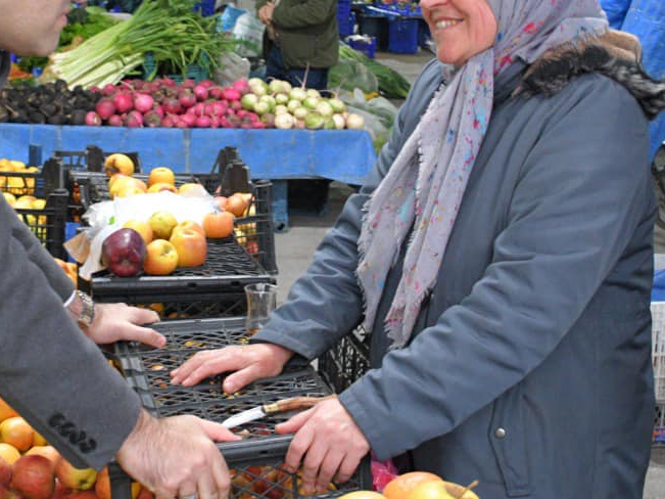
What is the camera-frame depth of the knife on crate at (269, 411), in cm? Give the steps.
Edges: (221, 425), (319, 397)
Real size across the view: about 16.3 cm
Apparent size = sqrt((319 - 221)^2 + (425 - 397)^2) = 102 px
Focal length: about 1150 px
Distance = focal length * real size / apparent size = 1150 * 16.3 / 102 = 183.8 cm
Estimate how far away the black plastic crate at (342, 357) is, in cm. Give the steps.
Edges: (318, 374), (367, 334)
Real size across the view: about 13.1 cm
Apparent size = sqrt((367 - 318)^2 + (374 - 334)^2) = 63 px
Distance = focal length * real size / apparent size = 1150 * 13.1 / 63 = 239.1 cm
